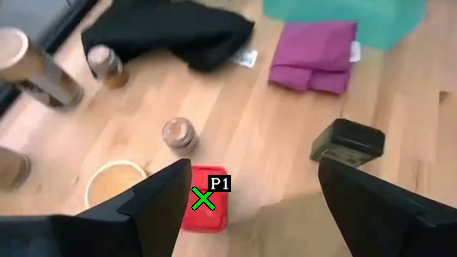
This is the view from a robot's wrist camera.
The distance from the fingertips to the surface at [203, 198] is 0.14 metres.
